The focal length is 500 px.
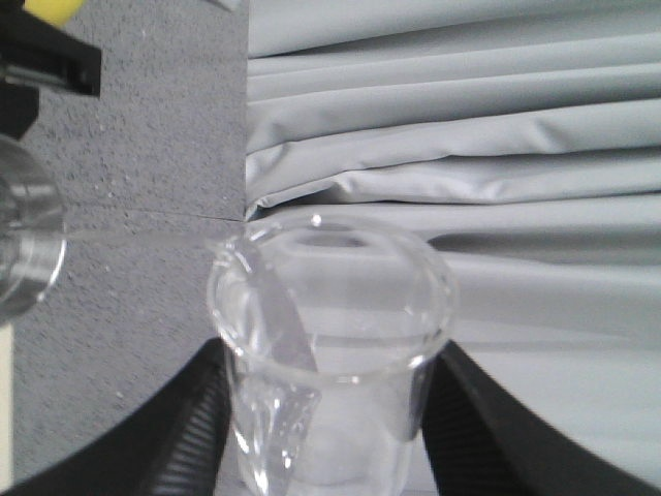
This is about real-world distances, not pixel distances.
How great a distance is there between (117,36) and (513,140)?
0.379m

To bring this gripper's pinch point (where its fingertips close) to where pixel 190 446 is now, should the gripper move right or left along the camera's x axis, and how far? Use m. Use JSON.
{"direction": "left", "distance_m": 0.024}

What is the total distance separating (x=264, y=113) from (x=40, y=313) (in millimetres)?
356

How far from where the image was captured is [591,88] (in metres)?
0.505

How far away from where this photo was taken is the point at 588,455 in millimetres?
71

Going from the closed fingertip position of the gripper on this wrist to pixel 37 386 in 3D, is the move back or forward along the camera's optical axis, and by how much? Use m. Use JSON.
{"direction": "forward", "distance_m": 0.227}

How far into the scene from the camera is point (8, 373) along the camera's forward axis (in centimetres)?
30.2

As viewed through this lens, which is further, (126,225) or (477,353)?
(477,353)

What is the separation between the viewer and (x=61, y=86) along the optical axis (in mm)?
184

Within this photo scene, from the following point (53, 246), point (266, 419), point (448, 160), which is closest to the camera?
point (266, 419)

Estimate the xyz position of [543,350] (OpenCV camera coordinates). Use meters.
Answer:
(0.235, 0.128, 0.572)

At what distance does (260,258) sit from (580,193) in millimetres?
476

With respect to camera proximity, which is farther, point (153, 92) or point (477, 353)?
point (477, 353)

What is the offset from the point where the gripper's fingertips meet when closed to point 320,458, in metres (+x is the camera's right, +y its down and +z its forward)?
(-0.004, 0.017, -0.004)

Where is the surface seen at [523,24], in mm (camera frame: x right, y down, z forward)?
(209, -236, 566)

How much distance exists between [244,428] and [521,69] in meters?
0.512

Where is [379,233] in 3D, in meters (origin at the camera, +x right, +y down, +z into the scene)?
(0.010, -0.001, 0.116)

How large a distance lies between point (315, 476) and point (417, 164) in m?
0.461

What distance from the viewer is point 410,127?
1.850ft

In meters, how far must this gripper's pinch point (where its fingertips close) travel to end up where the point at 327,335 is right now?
0.015

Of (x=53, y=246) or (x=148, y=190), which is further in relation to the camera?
(x=148, y=190)

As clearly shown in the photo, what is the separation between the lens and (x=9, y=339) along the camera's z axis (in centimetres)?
30.3

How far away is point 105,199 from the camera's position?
0.402m

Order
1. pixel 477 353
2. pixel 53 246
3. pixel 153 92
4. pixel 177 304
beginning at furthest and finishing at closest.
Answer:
1. pixel 477 353
2. pixel 177 304
3. pixel 153 92
4. pixel 53 246

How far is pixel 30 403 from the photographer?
33.8cm

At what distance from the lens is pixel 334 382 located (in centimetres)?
8.8

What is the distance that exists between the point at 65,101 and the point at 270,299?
323mm
